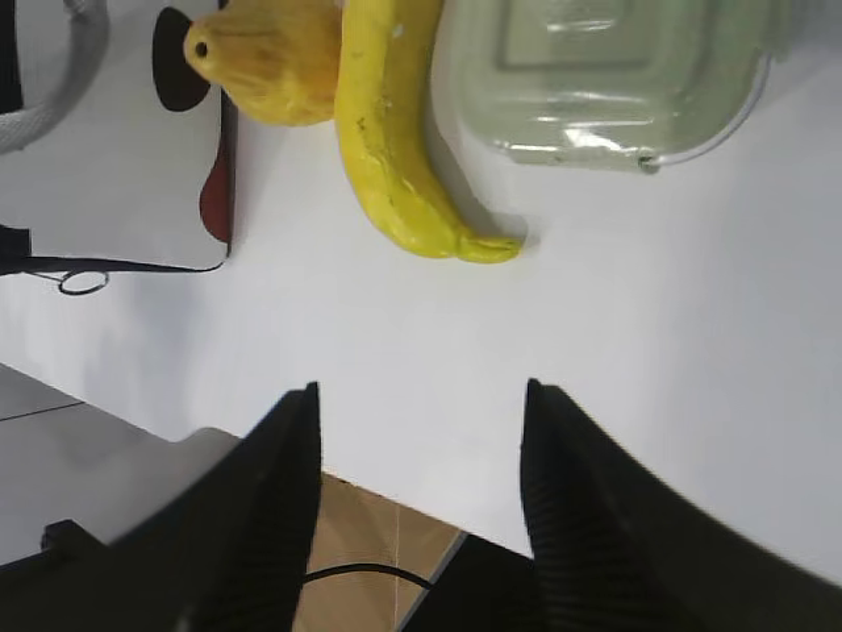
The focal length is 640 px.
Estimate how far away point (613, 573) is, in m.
0.071
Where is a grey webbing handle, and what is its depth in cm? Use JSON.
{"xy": [24, 125], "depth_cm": 27.6}
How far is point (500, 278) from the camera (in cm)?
29.2
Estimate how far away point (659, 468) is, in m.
0.255
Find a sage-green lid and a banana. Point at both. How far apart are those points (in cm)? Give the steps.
Sage-green lid: at (600, 84), depth ~ 19.4 cm
Banana: at (387, 33), depth ~ 28.1 cm
Offset in the image plane ~ 8.5 cm
Depth offset = 28.1 - 19.4 = 8.7 cm
Total distance = sqrt(offset in the image plane**2 + depth offset**2) = sqrt(8.5**2 + 8.7**2) = 12.2 cm
